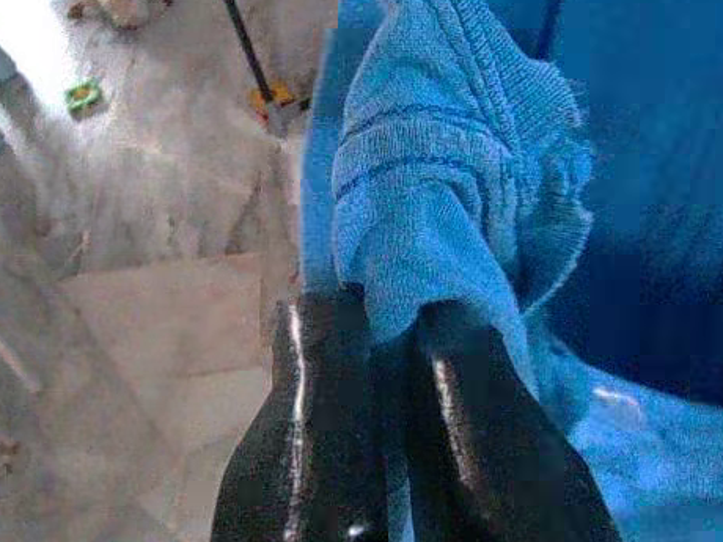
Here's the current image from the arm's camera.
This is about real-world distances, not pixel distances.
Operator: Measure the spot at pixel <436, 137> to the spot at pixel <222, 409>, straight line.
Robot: 797 mm
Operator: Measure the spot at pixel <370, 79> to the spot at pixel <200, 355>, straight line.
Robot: 831 mm
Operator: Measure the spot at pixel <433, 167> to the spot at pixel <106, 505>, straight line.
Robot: 831 mm
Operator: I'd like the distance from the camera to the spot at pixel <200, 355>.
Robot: 889 mm
